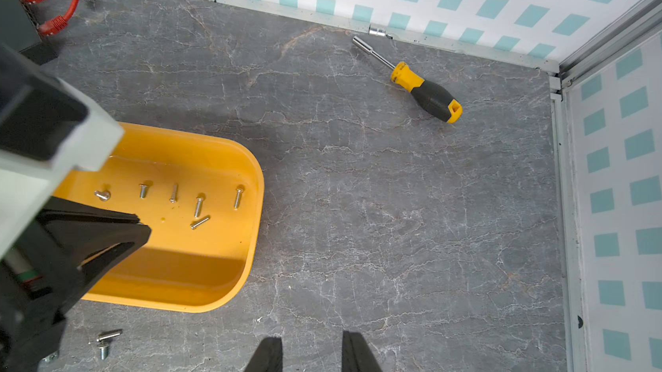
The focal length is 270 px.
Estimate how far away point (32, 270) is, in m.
0.129
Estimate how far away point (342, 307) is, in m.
0.324
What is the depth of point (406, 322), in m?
0.327
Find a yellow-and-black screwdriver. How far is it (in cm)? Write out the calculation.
Location: (430, 94)
Edges: (352, 38), (459, 117)
Size in the image = √((459 - 352)² + (117 - 38)²) = 133 px
Real size ≈ 19.1 cm
Depth = focal length · real size / size in the image = 270 · 19.1 / 133 = 38.8 cm
